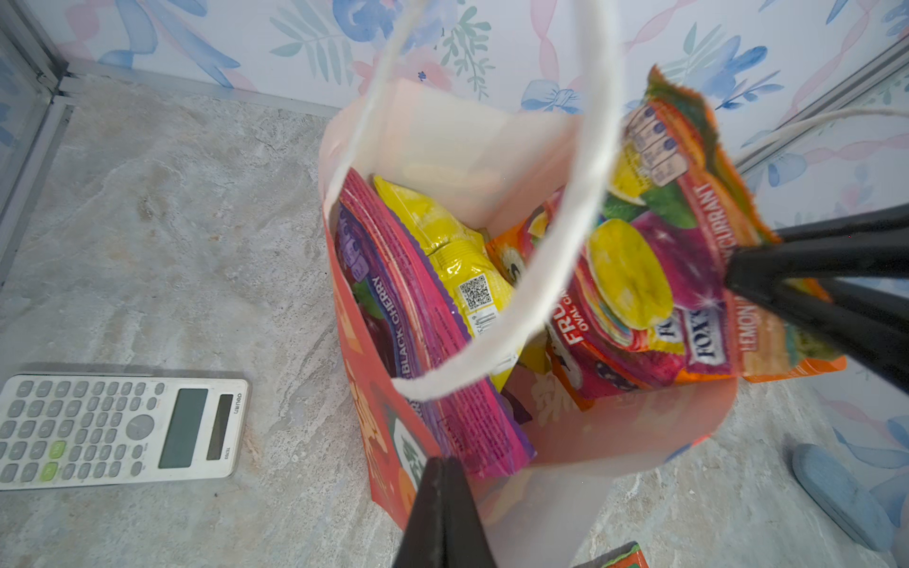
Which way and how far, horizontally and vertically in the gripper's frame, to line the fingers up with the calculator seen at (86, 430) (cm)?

28.6 cm to the left and 11.9 cm down

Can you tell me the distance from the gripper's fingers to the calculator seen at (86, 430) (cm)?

About 33.3 cm

